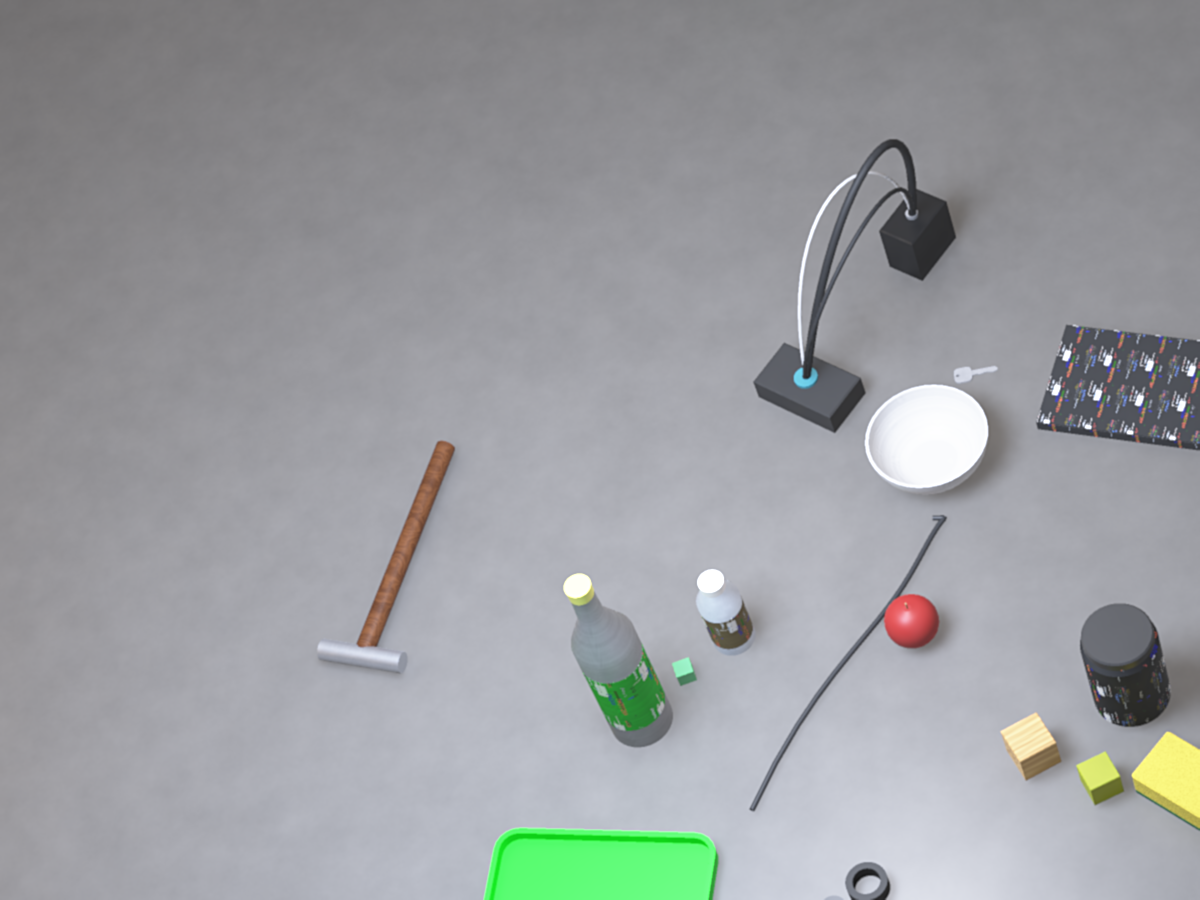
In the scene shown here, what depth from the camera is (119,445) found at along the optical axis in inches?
177.17

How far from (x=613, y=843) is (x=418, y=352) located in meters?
0.801

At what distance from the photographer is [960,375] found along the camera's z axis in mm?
4221

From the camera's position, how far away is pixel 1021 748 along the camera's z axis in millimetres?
3858

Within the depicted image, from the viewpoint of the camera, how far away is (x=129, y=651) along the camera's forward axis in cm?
430.7

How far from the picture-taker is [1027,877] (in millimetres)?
3818

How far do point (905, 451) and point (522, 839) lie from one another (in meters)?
0.668

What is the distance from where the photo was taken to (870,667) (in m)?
4.022

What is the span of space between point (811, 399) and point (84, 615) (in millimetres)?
964

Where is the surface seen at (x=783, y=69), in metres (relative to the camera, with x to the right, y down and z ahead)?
(0.245, -0.507, 4.578)

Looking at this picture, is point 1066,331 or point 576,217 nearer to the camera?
point 1066,331

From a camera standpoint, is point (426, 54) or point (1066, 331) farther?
point (426, 54)

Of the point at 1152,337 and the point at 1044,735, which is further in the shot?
the point at 1152,337

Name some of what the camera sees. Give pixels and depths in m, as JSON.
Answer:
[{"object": "jar", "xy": [1125, 665], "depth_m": 3.782}]

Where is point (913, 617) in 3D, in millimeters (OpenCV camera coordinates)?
(363, 194, 3978)

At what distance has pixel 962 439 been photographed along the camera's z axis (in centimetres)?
416.1

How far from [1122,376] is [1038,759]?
0.538 meters

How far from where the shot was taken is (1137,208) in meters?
4.300
